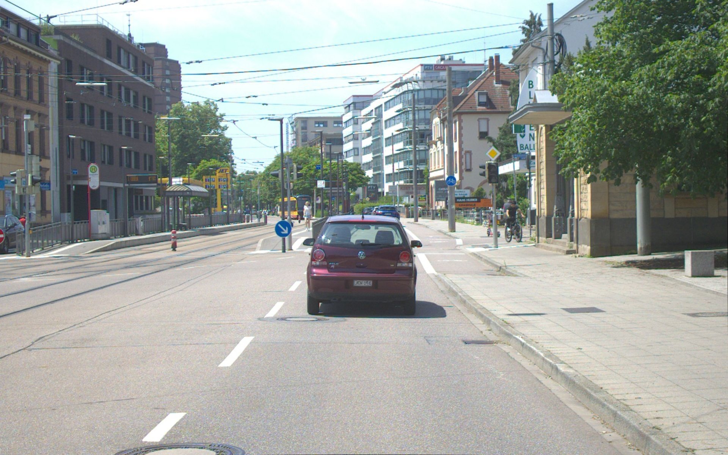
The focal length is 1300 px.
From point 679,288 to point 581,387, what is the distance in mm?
12278

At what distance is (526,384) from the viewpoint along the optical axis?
38.2 ft

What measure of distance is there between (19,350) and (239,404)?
5.48m

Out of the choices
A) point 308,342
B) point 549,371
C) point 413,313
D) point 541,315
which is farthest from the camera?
point 413,313

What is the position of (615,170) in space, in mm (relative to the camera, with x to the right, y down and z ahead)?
(6848, -1399, 35098)

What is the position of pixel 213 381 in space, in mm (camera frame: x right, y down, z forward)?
(-1338, 1424, 11727)

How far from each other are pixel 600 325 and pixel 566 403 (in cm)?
562

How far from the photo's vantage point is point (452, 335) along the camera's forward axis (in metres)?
16.4

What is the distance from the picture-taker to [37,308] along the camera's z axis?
21.9 meters

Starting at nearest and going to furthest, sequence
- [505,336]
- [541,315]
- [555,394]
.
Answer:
[555,394] < [505,336] < [541,315]

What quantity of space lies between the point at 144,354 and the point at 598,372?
5.09 meters

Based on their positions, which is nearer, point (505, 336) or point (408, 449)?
point (408, 449)

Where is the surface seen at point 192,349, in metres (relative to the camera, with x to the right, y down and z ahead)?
(-1.88, 1.40, 14.42)

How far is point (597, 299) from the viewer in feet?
66.8

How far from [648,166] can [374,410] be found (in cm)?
2539

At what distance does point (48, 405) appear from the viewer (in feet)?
34.3

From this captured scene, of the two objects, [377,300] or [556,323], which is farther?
[377,300]

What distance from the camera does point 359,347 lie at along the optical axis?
14.8m

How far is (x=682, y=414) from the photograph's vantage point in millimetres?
9118

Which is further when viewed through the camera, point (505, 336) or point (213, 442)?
point (505, 336)

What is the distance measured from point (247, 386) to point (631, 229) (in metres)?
25.2

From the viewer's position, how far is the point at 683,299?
65.1 feet

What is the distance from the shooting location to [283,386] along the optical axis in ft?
37.5
